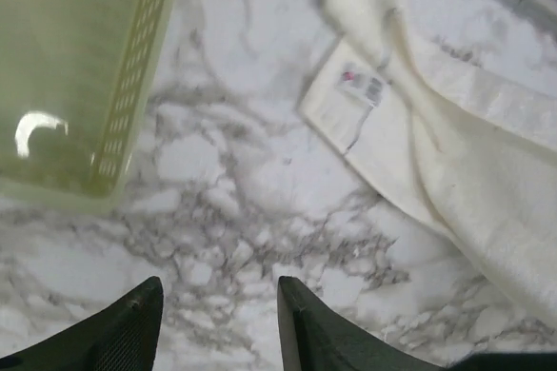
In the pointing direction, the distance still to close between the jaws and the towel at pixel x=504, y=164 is 0.231 metres.
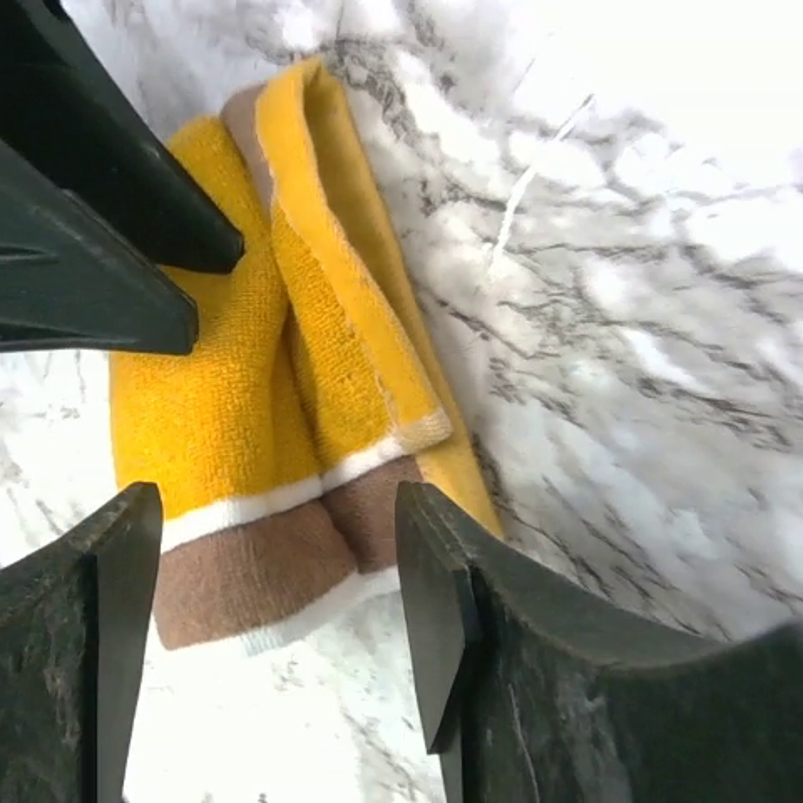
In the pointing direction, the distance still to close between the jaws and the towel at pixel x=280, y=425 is 0.033 metres.
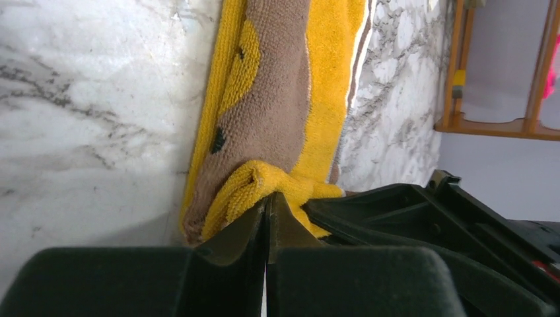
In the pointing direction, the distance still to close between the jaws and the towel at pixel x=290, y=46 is 0.053 metres.
